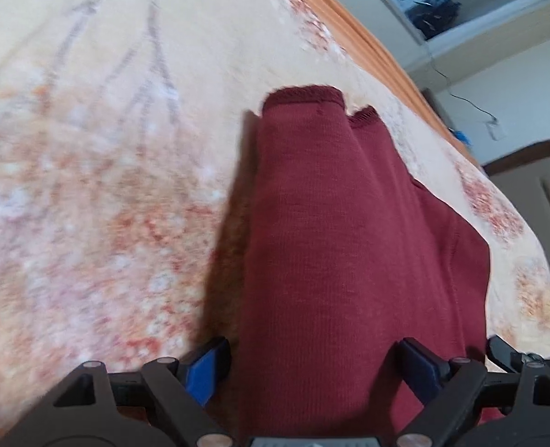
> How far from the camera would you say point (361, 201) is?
About 13.9 centimeters
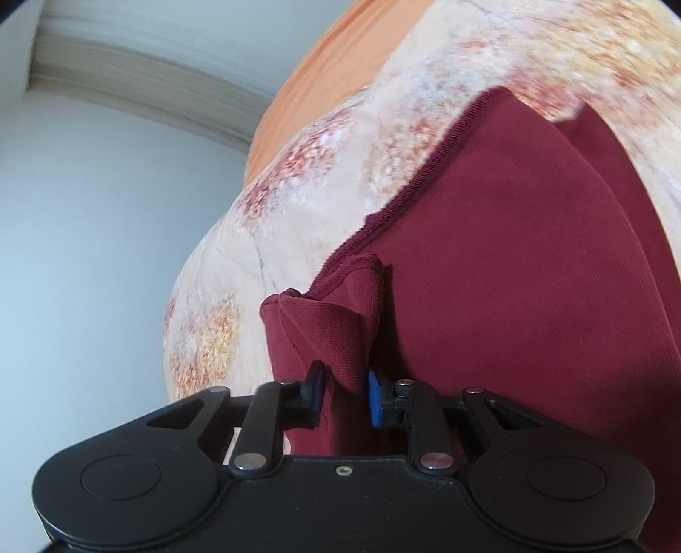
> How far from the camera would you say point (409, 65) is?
About 24.5 centimeters
